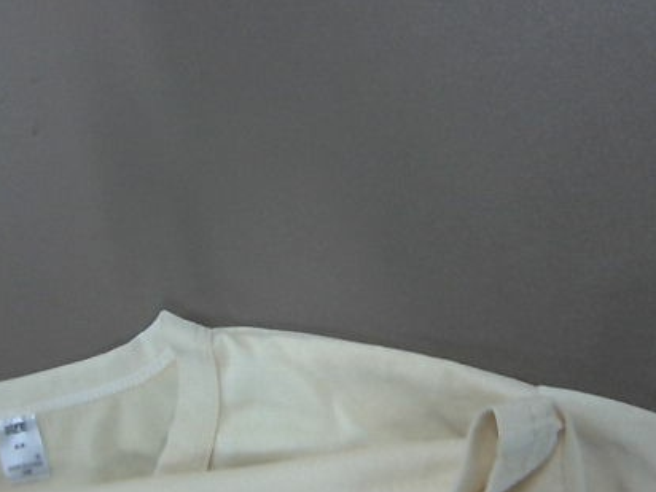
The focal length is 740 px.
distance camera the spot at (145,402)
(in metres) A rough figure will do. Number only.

0.28

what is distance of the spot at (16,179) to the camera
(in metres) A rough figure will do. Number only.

0.30

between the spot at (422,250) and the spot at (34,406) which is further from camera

spot at (34,406)

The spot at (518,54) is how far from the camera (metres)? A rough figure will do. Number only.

0.23

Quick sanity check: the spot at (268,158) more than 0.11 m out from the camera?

yep

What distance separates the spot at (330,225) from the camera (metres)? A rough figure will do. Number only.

0.25

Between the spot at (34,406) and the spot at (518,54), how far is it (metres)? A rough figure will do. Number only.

0.22

